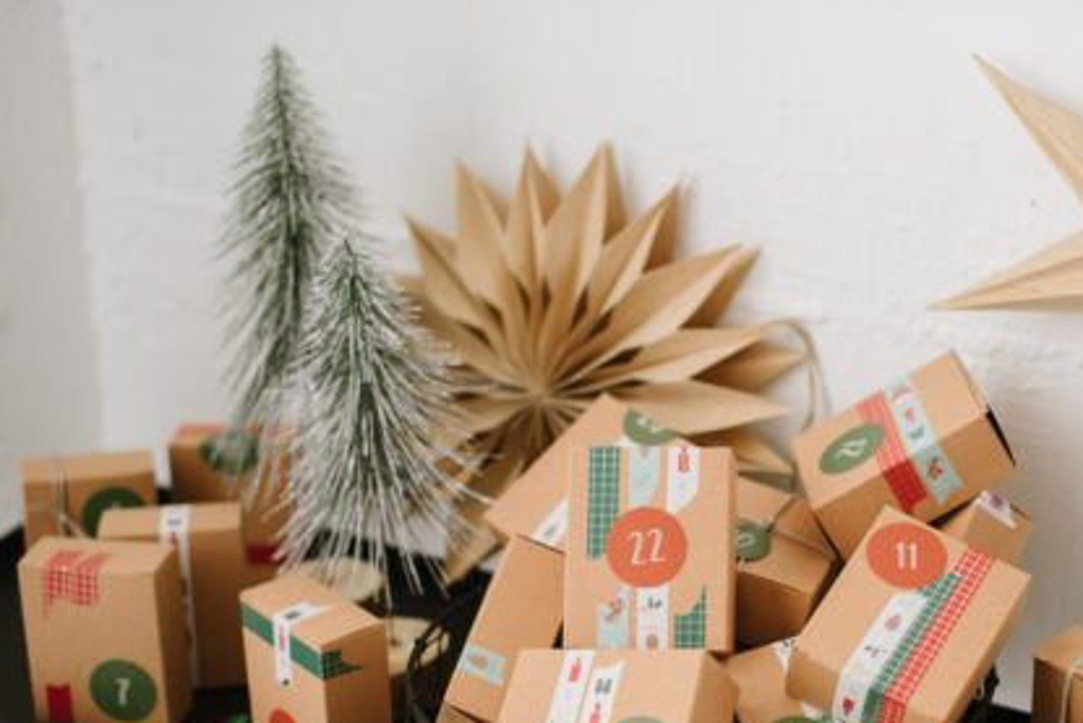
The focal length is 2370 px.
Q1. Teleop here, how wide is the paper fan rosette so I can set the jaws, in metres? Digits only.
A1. 0.26

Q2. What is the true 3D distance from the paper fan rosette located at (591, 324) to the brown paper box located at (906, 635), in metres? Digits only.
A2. 0.35

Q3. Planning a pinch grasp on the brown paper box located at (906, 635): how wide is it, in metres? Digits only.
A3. 0.09

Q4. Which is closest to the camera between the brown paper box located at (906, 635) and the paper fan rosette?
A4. brown paper box

